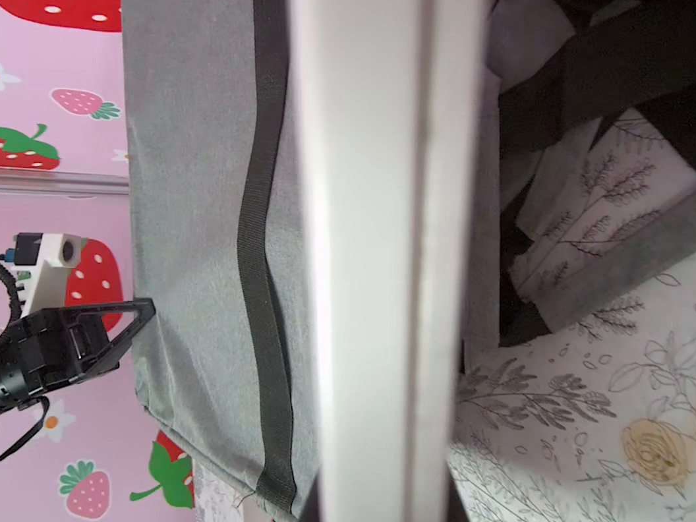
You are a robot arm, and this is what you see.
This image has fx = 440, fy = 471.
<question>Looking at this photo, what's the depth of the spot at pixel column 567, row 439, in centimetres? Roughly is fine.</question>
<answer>23 cm</answer>
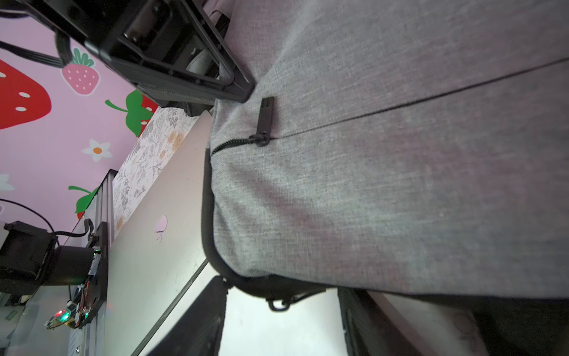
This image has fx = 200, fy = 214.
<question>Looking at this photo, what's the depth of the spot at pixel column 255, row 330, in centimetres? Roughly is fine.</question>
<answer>15 cm</answer>
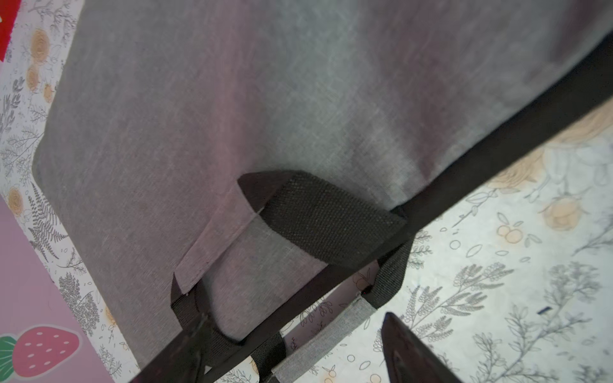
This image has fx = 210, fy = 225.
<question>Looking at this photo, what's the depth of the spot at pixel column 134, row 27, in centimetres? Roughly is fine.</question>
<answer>15 cm</answer>
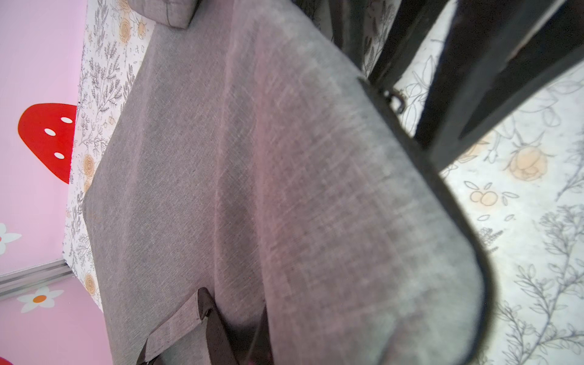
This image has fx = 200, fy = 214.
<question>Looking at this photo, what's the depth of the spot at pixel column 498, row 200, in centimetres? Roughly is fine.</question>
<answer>13 cm</answer>
